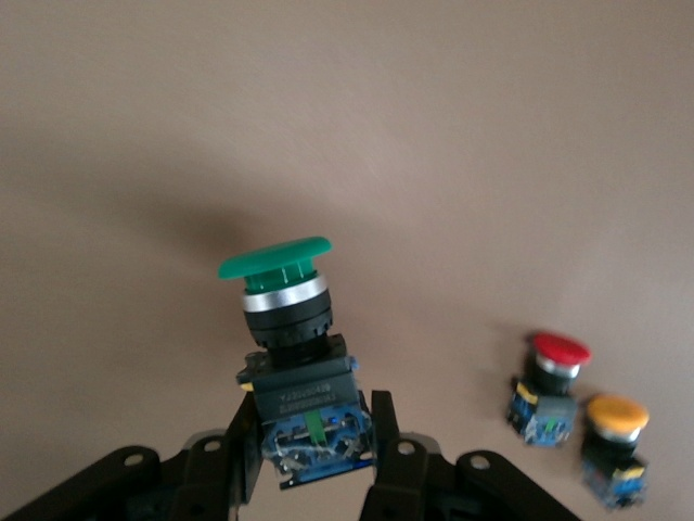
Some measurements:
more distant of the button located at (285, 316) / the surface at (172, 73) = The surface at (172, 73).
the surface at (168, 214) depth estimate = 10.1 inches.
3D dist the surface at (172, 73) to the surface at (168, 214) = 3.2 inches.
d(the surface at (655, 321), the button located at (285, 316)) = 12.9 inches.
3D dist the surface at (635, 434) to the surface at (655, 76) = 10.2 inches.
the surface at (655, 76) camera depth = 11.2 inches.
